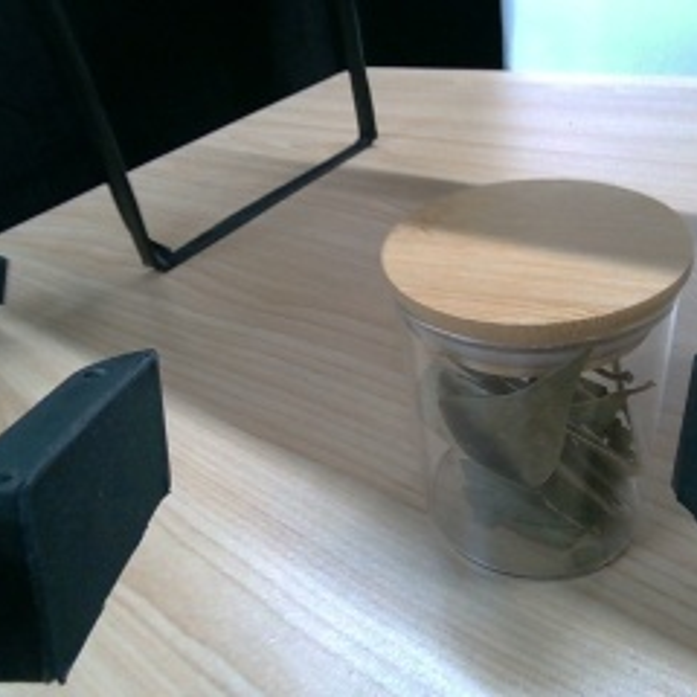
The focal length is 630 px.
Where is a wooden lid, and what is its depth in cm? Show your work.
Position in the image: (535, 265)
Opposite edges: (384, 264), (689, 264)
Apparent span = 689 - 384 = 305 px
Physical span ≈ 6.3 cm
Distance from the camera = focal length × physical span / apparent span = 630 × 6.3 / 305 = 13.0 cm
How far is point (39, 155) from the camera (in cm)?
114.2
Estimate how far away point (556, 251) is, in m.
0.136
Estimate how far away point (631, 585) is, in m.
0.162
